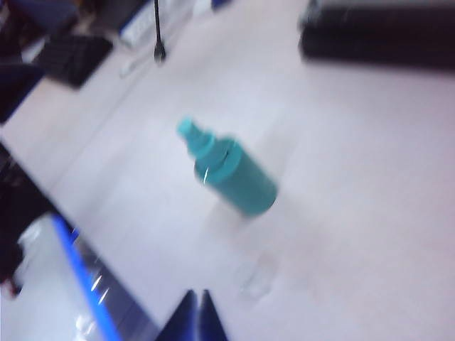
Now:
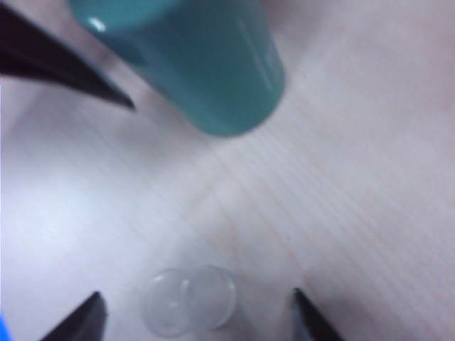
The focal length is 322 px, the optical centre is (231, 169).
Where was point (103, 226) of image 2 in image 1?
[206, 269]
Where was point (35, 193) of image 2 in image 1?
[168, 263]
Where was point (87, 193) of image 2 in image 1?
[195, 256]
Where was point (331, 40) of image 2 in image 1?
[296, 166]
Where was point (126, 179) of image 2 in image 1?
[214, 244]
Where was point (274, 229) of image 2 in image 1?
[286, 249]
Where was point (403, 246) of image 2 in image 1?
[337, 242]
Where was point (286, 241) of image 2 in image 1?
[291, 252]
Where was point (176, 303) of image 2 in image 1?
[248, 293]
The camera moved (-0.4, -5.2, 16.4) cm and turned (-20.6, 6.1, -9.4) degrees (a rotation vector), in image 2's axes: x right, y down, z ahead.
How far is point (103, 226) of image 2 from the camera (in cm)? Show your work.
In image 1: (206, 269)
Lens distortion: small
Without the rotation = (206, 269) rotated by (20.6, -6.1, 9.4) degrees = (166, 143)
Disparity in y = 143 - 226 = -83 px
Pixels from centre = 143 - 169 = -26 px
Depth = (focal length * move down - pixels from centre * move ahead) / disparity = (322 * (-5.2) - (-26) * 16.4) / (-83) = (-1674.4 - (-426.4)) / (-83) = -1248 / (-83) = 15.0 cm
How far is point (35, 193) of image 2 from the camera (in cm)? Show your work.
In image 1: (168, 263)
Lens distortion: small
Without the rotation = (168, 263) rotated by (20.6, -6.1, 9.4) degrees = (129, 132)
Disparity in x = 129 - 35 = 94 px
Pixels from centre = 129 - 231 = -102 px
Depth = (focal length * move right - pixels from centre * move ahead) / disparity = (322 * (-0.4) - (-102) * 16.4) / 94 = (-128.8 - (-1672.8)) / 94 = 1544 / 94 = 16.4 cm
